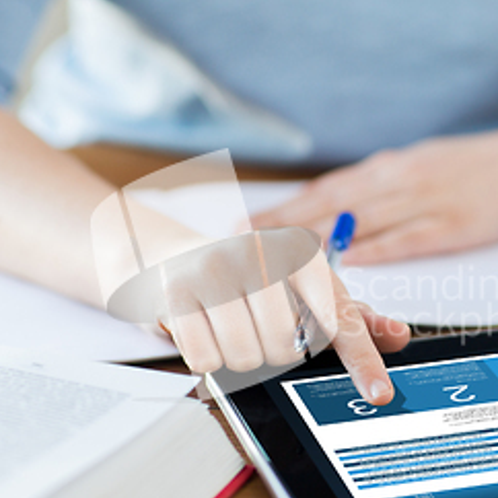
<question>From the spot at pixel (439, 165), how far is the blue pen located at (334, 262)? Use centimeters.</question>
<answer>About 10.2 cm.</answer>
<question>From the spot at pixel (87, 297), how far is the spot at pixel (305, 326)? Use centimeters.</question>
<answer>About 12.1 cm.</answer>
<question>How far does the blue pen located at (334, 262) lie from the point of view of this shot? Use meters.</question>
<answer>Roughly 0.638 m from the viewpoint.</answer>
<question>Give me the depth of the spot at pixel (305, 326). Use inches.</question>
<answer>20.9 in or so.</answer>
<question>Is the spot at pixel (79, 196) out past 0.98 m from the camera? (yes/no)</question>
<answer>No</answer>
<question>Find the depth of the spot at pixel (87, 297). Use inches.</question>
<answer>The depth is 23.4 in.</answer>
